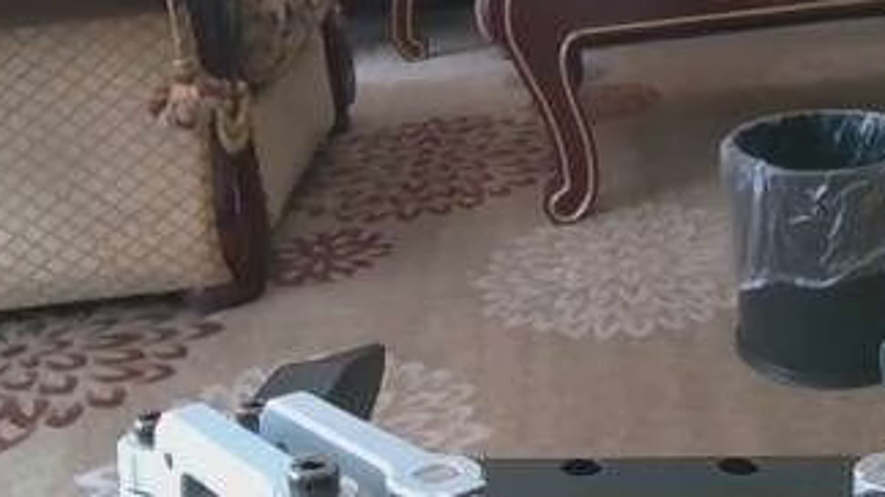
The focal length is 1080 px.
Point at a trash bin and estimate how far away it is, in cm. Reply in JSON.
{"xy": [823, 184], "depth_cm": 114.7}
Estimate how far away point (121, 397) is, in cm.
135.8
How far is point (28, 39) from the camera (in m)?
1.419
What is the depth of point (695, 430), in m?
1.169
